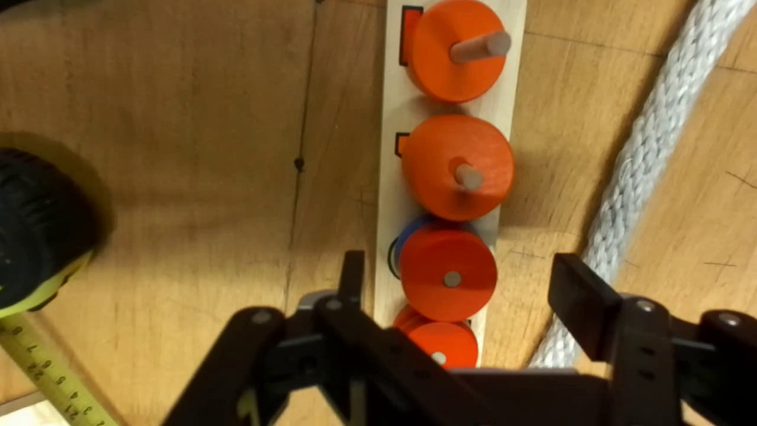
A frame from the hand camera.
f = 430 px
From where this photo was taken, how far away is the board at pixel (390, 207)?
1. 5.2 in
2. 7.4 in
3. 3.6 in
2
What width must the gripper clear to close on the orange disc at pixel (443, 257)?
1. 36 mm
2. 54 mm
1
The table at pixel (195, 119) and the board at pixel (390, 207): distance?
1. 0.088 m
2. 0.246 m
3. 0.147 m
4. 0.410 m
1
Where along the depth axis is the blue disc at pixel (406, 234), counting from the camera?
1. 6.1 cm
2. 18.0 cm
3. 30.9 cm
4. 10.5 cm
2
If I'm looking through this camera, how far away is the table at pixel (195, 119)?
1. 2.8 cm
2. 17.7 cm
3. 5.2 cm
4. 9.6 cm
2
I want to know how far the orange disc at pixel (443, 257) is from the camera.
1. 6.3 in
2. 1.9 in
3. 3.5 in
1
